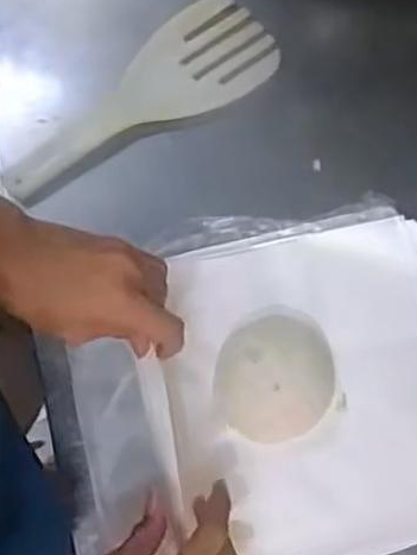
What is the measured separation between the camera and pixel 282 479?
594 mm

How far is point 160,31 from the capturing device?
0.668m

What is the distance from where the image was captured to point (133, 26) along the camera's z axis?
0.700 metres

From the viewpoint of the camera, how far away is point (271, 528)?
58.0cm

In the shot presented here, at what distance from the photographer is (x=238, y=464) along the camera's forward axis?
59.6cm

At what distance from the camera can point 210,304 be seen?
2.038ft

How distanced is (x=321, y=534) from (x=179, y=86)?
0.387m

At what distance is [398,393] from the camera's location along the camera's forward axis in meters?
0.604

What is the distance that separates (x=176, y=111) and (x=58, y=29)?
0.145 metres

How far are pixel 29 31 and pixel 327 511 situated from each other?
49.0 cm

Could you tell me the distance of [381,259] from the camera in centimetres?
61.1

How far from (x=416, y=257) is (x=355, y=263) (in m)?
0.050

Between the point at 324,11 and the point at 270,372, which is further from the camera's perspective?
the point at 324,11

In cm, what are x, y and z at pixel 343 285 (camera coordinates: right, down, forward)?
(11.2, 0.7, 61.5)

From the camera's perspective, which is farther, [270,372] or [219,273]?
[219,273]

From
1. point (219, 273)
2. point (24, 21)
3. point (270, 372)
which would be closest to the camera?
point (270, 372)

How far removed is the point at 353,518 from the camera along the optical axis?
0.578m

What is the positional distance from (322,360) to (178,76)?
10.86 inches

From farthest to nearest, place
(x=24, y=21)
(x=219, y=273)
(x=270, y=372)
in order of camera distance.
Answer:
1. (x=24, y=21)
2. (x=219, y=273)
3. (x=270, y=372)

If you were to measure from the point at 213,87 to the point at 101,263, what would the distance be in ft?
0.784

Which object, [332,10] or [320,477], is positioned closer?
[320,477]

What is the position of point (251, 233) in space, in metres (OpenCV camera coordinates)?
(0.036, -0.037, 0.628)

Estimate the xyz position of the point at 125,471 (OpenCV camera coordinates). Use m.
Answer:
(-0.063, 0.150, 0.603)
